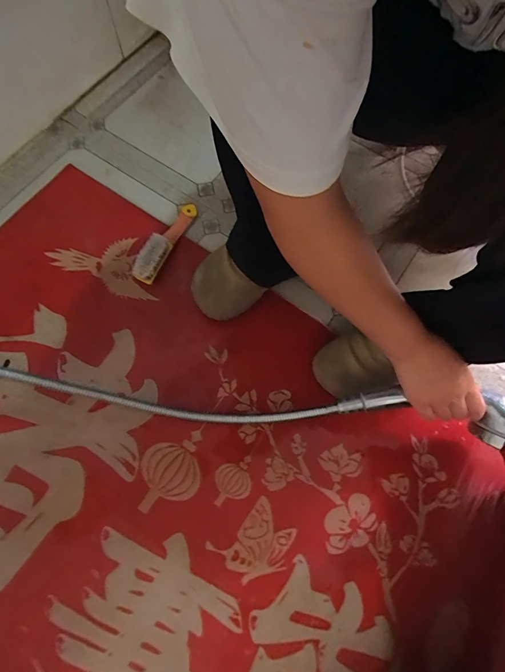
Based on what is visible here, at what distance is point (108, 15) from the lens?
65.1 cm

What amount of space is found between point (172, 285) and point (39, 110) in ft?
1.46

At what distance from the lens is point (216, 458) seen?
485 mm

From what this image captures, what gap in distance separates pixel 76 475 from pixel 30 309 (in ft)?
0.86

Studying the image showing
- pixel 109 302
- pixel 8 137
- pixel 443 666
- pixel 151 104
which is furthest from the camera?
pixel 151 104

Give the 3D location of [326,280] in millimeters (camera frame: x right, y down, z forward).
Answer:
(63, -47, 311)

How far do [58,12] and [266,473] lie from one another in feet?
2.81

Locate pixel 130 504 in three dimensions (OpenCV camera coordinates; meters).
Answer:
(-0.156, 0.215, 0.463)

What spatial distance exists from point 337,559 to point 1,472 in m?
0.45

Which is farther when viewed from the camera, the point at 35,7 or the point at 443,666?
the point at 35,7

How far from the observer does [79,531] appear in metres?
0.45

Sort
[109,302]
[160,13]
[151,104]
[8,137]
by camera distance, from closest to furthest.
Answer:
1. [160,13]
2. [109,302]
3. [8,137]
4. [151,104]

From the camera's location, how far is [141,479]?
475mm

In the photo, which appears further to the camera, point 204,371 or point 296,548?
point 204,371

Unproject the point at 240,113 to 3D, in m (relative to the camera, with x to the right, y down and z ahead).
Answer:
(-0.007, -0.132, 0.216)

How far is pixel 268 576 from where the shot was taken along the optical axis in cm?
44.0

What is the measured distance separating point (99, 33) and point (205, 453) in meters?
0.75

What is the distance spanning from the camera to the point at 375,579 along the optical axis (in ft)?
1.45

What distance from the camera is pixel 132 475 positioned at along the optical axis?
476 millimetres

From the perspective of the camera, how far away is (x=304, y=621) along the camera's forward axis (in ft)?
1.41

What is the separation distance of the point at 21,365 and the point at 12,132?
1.361ft

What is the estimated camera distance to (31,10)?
594 millimetres
